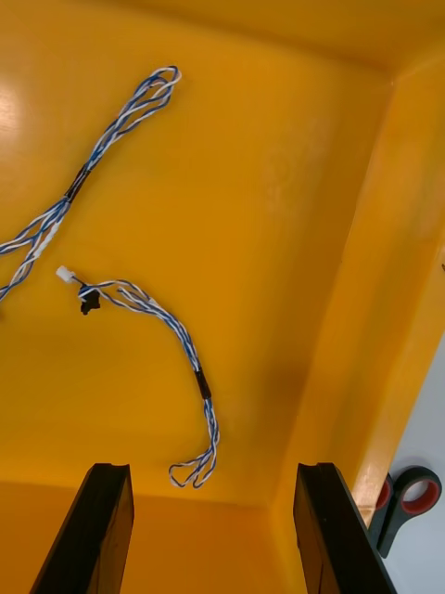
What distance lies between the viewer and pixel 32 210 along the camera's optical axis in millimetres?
180

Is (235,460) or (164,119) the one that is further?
(235,460)

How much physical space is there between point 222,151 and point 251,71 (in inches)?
1.49

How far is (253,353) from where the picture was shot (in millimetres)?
213

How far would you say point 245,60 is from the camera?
0.168 metres

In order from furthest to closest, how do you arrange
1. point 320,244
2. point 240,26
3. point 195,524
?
point 195,524 > point 320,244 > point 240,26

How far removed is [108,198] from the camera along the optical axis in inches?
7.14

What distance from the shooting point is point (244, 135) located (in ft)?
0.583

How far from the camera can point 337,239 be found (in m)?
0.197

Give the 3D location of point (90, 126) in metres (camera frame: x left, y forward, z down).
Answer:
(0.058, 0.171, -0.080)

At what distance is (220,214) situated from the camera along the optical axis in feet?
0.617

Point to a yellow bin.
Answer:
[278,187]

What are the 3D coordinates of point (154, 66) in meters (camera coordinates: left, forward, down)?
(0.027, 0.165, -0.105)

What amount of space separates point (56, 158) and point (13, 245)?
4.9 centimetres

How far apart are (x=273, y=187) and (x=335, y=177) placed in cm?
3.2

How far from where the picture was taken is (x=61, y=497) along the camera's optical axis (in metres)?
0.227

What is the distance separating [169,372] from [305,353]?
0.080 meters

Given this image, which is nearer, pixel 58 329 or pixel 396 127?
pixel 396 127
